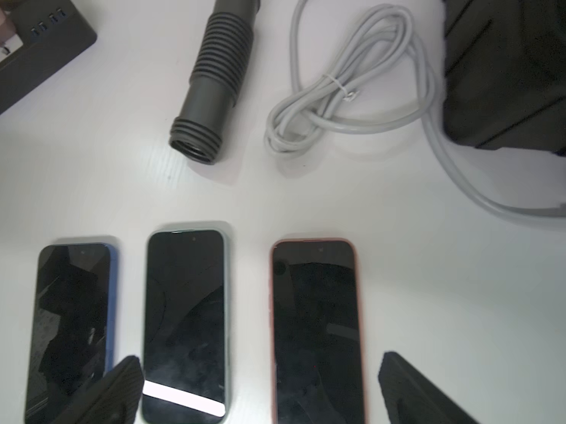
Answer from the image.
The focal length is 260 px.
how much distance between gripper fingers and the blue-edged phone at (73,331)
Report lengths in millimeters. Digits only.
210
